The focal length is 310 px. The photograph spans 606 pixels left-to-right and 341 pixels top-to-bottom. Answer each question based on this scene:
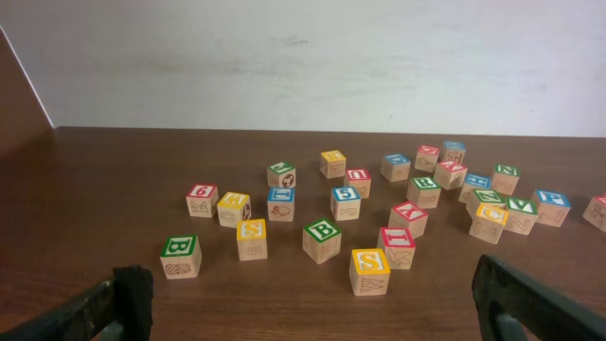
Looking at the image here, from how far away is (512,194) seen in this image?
0.43 metres

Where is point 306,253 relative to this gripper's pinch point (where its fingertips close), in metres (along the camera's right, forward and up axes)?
(0.003, 0.240, -0.056)

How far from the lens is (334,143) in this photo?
0.58 meters

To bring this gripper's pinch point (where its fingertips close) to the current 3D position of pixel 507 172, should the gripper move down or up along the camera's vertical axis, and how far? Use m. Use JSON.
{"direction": "up", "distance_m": 0.031}

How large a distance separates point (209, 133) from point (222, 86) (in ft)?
0.32

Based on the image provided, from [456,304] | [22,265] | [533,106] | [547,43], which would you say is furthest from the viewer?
[533,106]

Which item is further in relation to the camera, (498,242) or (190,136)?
(190,136)

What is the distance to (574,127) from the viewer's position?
23.56 inches

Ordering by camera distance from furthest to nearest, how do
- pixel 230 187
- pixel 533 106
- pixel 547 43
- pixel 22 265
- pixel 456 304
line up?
pixel 533 106 > pixel 547 43 > pixel 230 187 > pixel 22 265 > pixel 456 304

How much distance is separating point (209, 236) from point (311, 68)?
358mm

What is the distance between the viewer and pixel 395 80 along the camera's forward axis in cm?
56.8

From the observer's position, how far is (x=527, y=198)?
1.392ft

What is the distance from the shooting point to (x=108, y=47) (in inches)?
22.26

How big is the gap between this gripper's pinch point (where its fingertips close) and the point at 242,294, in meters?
0.22

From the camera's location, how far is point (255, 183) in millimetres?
458

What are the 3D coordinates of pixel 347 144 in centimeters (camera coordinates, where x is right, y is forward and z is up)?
(8.2, 57.4, 5.0)

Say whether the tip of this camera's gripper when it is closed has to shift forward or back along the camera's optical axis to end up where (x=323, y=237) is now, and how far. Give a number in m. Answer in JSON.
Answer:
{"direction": "forward", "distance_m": 0.218}

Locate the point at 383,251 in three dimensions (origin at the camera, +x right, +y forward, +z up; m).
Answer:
(0.080, 0.307, -0.080)

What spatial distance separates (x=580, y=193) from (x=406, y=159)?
0.25m

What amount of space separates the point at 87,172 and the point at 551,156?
2.562 feet

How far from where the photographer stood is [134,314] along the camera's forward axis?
0.266 feet

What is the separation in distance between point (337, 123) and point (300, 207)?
26.7 centimetres

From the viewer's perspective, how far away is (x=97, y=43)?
562 millimetres

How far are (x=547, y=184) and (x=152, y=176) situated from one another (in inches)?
23.69

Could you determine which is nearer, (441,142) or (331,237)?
(331,237)

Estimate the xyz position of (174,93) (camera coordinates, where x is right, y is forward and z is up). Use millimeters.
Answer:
(-254, 602, 153)

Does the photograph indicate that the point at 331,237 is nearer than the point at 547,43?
Yes
